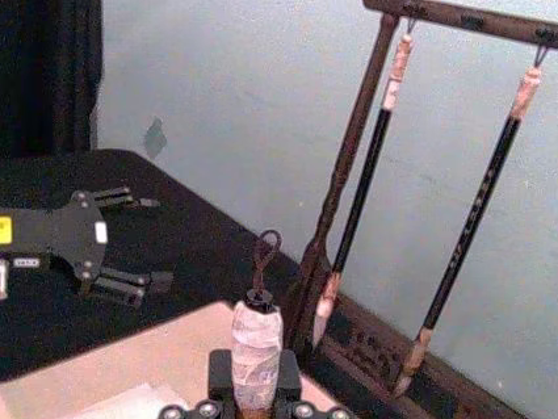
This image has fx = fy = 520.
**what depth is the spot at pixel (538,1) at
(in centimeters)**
44.4 cm

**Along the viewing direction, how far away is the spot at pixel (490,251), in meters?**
0.517 m

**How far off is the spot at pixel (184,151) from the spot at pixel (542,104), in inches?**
20.8 in

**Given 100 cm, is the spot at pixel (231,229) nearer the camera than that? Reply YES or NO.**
YES

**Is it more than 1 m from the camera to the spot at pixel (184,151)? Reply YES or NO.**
NO

